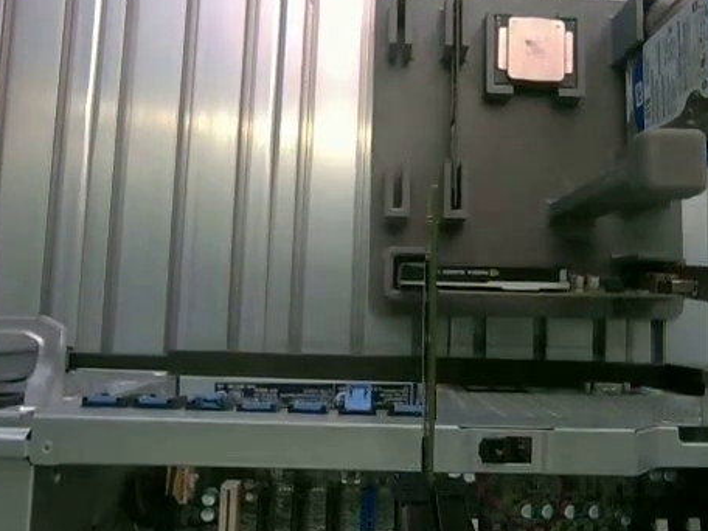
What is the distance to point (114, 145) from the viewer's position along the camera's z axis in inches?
16.15

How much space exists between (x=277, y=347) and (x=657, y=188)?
24.3 cm

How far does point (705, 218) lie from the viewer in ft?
1.309

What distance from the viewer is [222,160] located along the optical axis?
40.8cm

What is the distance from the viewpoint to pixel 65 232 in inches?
15.95

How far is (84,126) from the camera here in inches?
16.21

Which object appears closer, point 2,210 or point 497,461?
point 497,461

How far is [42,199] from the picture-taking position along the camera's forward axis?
407 millimetres

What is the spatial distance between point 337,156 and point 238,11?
0.393 ft

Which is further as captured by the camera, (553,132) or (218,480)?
(553,132)

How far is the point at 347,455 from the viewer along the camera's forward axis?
223 millimetres

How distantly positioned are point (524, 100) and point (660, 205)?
115mm

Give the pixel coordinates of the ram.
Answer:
(432, 357)

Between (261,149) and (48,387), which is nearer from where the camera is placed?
(48,387)

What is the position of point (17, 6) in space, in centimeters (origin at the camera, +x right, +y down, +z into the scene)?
(-22.2, -17.1, 42.0)

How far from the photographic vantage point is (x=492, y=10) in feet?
1.327

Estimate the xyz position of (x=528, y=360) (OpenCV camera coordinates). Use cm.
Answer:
(11.0, 6.0, 37.8)

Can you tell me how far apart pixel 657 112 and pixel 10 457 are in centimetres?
36.3
